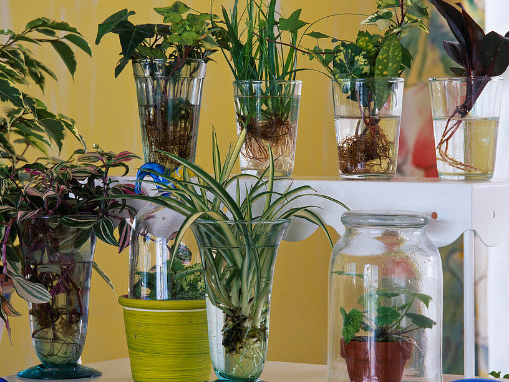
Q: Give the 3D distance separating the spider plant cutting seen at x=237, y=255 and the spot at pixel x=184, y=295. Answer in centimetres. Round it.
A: Roughly 15 cm.
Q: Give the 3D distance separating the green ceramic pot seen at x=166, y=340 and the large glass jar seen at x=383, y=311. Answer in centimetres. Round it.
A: Roughly 33 cm.
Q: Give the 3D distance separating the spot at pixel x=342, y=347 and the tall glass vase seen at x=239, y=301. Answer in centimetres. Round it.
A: Roughly 15 cm.
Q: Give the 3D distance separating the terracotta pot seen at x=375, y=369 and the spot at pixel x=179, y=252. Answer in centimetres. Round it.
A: Roughly 33 cm.
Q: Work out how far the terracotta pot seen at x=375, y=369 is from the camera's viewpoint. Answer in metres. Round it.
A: Roughly 1.60 m.
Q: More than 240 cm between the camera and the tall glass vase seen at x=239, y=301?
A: No.
